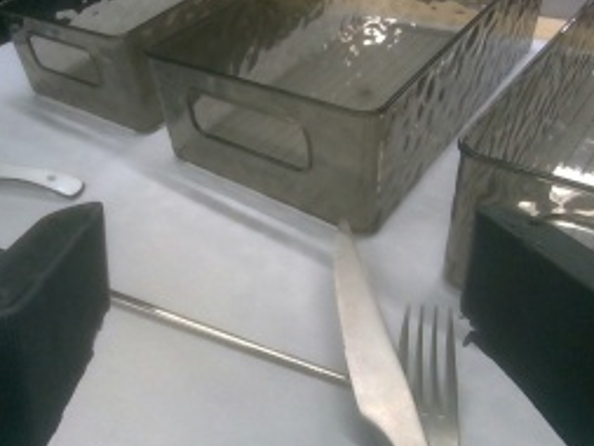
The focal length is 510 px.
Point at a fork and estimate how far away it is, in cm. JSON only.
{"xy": [428, 348], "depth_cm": 21.6}
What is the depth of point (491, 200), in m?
0.19
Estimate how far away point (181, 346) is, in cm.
23.2
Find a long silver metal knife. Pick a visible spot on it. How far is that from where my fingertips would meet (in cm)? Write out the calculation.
Where the fingertips would meet: pixel (279, 227), depth ≈ 11.2 cm
Long silver metal knife: pixel (379, 383), depth ≈ 19.4 cm
Ahead = object depth - fingertip depth = 19.4 - 11.2 = 8.2 cm
Right of the fingertips ≈ 4.5 cm
Down from the fingertips ≈ 6.5 cm
Distance = √(ahead² + right² + down²) = √(8.2² + 4.5² + 6.5²) = 11.4 cm
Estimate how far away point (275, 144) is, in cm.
33.6
